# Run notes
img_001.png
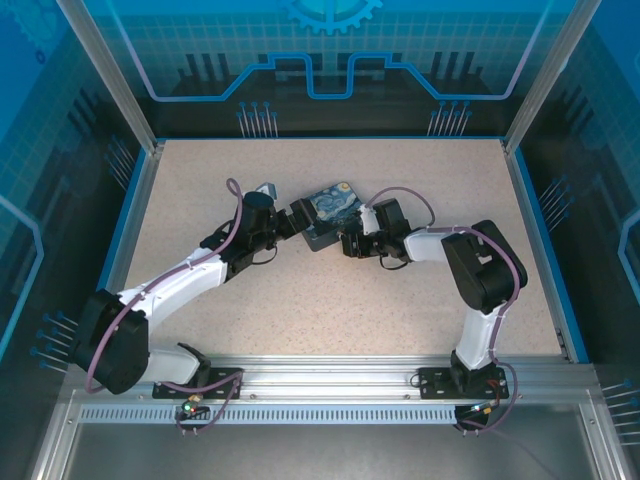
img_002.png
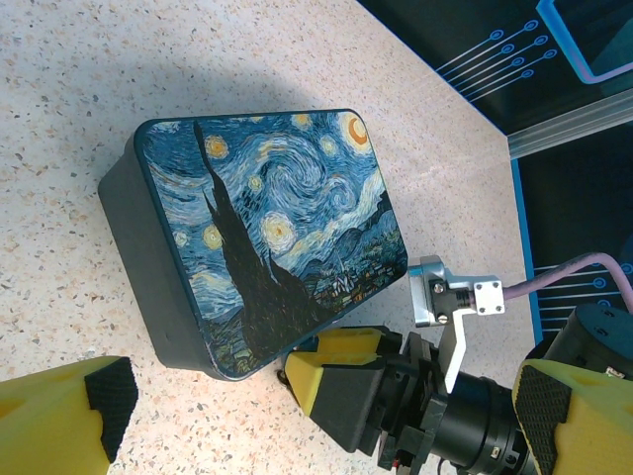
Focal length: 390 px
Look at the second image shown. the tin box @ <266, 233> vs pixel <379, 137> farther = pixel <379, 137>
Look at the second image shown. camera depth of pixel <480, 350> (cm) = 49.4
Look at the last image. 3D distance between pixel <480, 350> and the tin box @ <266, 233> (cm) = 40.1
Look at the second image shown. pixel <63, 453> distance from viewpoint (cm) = 7.1
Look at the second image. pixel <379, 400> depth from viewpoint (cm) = 23.5
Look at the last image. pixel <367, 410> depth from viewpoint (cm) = 23.2
